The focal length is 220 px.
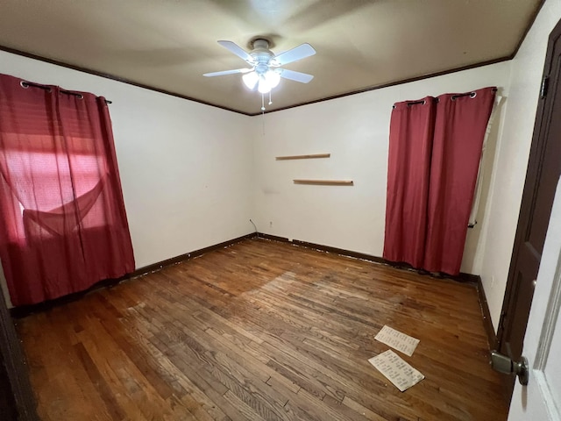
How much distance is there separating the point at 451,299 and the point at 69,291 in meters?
3.98

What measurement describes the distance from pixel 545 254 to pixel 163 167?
11.4 feet

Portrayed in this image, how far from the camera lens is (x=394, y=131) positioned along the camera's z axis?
2807mm

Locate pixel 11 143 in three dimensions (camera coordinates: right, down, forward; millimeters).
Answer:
(-2344, -585, 1962)

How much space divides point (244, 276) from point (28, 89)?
2819 millimetres

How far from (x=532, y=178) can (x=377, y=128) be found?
6.36 feet

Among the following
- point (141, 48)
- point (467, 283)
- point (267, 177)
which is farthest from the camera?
point (267, 177)

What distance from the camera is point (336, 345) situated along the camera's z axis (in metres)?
1.77

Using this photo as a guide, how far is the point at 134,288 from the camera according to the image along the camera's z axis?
2.65m

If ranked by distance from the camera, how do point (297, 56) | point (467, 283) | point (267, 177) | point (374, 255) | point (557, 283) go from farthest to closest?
point (267, 177) → point (374, 255) → point (467, 283) → point (297, 56) → point (557, 283)

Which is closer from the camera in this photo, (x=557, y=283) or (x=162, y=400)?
(x=557, y=283)

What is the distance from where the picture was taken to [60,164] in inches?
86.6

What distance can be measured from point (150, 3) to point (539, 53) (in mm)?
2554

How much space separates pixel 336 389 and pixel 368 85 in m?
3.23

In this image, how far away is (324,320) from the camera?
206 centimetres

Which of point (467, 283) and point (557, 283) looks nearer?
point (557, 283)

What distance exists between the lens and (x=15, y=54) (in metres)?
1.98

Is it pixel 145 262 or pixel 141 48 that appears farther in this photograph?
pixel 145 262

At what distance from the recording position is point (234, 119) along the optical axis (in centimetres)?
403

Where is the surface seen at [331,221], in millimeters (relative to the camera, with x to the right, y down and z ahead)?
(825, 176, 3619)

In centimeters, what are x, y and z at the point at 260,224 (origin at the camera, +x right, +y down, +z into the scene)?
(-41, 30, 463)

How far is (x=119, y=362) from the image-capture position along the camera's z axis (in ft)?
5.32

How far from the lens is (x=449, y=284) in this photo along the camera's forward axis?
2629mm
